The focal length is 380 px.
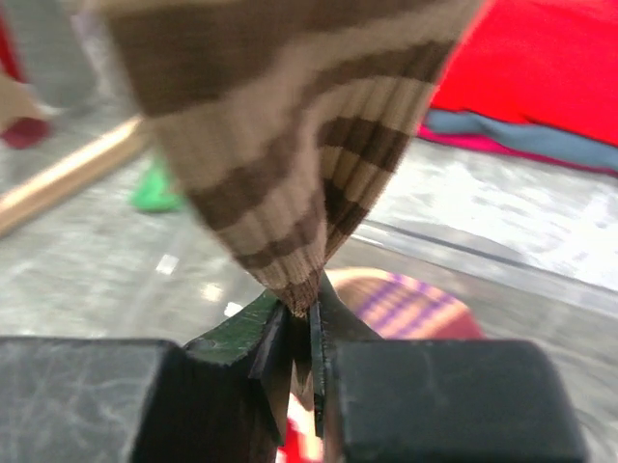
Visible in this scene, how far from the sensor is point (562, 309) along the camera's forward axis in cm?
32.2

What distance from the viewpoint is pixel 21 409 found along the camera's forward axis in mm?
30

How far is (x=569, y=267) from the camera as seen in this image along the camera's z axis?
33.8 cm

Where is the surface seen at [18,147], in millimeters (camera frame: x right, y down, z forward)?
(-396, -110, 499)

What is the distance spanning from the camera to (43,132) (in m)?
0.506

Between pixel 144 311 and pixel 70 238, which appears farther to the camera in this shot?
pixel 70 238

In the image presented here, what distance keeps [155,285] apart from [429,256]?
0.271 meters

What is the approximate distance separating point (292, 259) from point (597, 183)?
0.401 meters

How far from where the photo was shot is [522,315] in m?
0.324

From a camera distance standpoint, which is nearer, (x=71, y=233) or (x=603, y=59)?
(x=603, y=59)

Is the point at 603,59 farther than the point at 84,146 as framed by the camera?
No

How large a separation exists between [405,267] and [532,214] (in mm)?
137

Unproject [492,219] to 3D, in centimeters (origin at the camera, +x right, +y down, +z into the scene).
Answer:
(17.2, -1.0, 36.9)

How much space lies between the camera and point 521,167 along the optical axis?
1.285 ft

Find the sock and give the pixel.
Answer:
[290, 145]

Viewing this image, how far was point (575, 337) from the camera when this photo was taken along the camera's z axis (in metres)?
0.310

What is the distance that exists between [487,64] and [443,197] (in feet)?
0.479

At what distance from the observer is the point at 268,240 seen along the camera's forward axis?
86 millimetres
